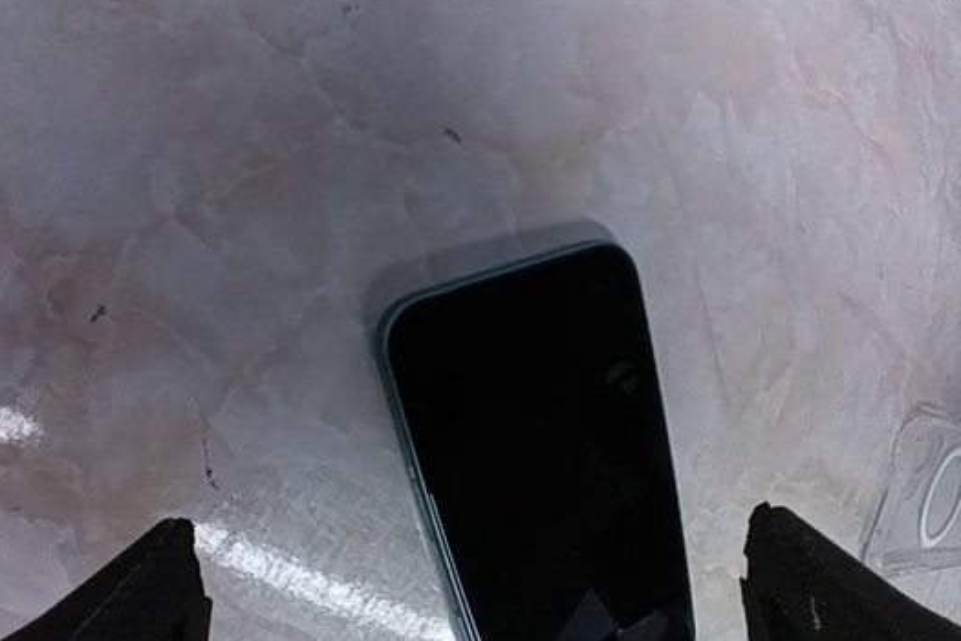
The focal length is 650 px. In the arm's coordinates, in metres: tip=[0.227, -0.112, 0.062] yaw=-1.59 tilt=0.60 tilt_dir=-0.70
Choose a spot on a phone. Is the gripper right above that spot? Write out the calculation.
Phone: at (518, 365)
Where the gripper would land: (375, 452)
Offset right in the picture ≈ 0.034 m
Offset up in the picture ≈ 0.020 m
Picture right, in the arm's axes = (cos(yaw), sin(yaw)) = (cos(-1.59), sin(-1.59)) = (-0.019, -1.000)
Picture up, in the arm's axes = (-sin(yaw), cos(yaw)) = (1.000, -0.019)
Move = offset right · picture right + offset up · picture up = 0.034 · (-0.019, -1.000) + 0.020 · (1.000, -0.019) = (0.019, -0.034) m
New position = tip + move = (0.227, -0.112) + (0.019, -0.034) = (0.246, -0.146) m
Distance to move = √(0.019² + (-0.034)²) = 0.039 m
Lined up (within 0.02 m)? 0.039 ≥ 0.02, so no
